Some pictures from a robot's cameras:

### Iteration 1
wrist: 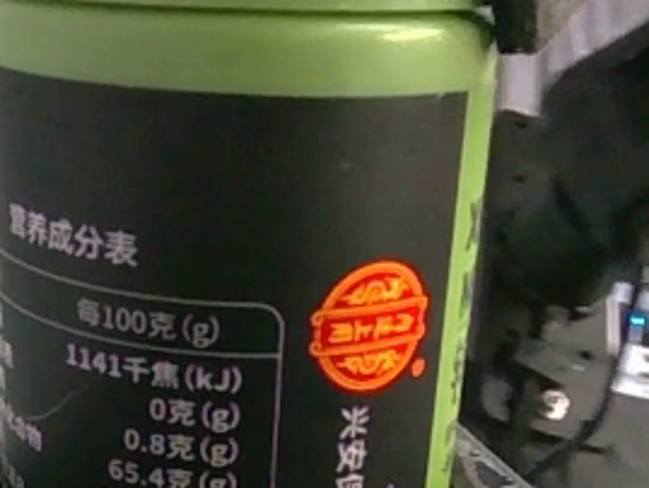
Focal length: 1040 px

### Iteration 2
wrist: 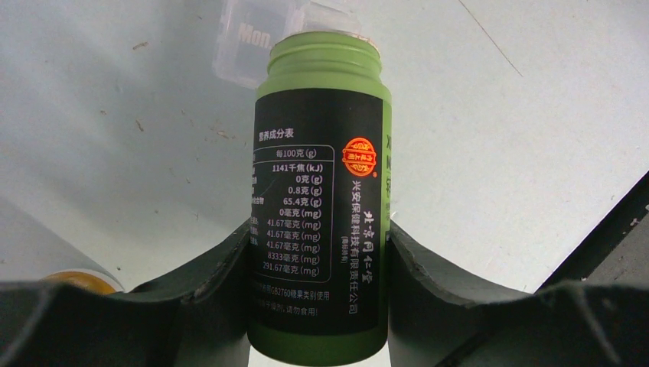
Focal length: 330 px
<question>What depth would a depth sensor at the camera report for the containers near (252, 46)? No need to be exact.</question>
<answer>16 cm.</answer>
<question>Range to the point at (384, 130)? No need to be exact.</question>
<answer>11 cm.</answer>
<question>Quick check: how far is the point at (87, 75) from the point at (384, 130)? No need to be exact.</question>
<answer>14 cm.</answer>
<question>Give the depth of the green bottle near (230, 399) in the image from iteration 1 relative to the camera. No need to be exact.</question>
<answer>9 cm.</answer>
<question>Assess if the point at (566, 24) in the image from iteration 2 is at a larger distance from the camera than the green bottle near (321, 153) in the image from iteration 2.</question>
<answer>Yes.</answer>
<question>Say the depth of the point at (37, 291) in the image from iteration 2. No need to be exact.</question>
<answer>4 cm.</answer>
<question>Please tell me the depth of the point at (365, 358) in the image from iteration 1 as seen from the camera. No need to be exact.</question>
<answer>9 cm.</answer>
